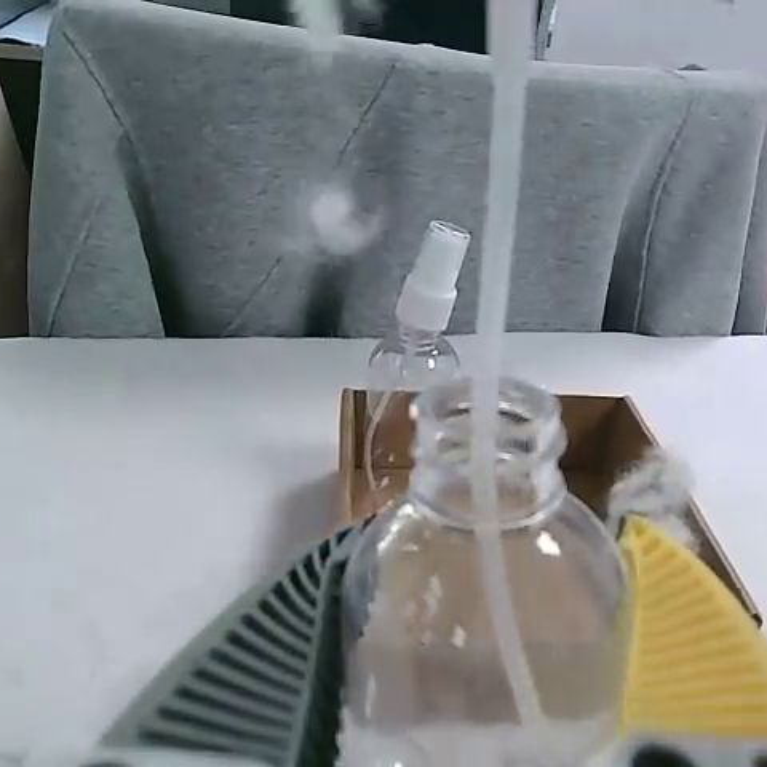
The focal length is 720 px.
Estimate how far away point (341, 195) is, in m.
0.464
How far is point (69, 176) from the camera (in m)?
0.435
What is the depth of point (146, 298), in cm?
48.6
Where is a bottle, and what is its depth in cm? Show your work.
Position in the image: (425, 691)
Edge pixels: (346, 571), (627, 576)
Apparent span = √((627 − 346)² + (576 − 571)²) = 281 px
True span ≈ 4.2 cm
Distance = focal length × true span / apparent span = 720 × 4.2 / 281 = 10.8 cm
